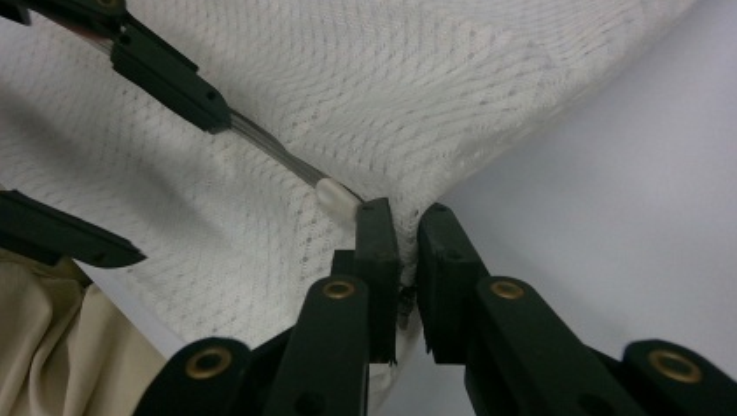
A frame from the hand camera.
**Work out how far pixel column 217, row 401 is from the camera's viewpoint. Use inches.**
Around 2.0 inches.

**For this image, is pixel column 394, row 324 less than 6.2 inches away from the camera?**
Yes.

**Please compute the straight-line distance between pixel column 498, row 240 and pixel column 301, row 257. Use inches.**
Around 3.0 inches.

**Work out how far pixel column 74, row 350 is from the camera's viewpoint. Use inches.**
Around 8.8 inches.

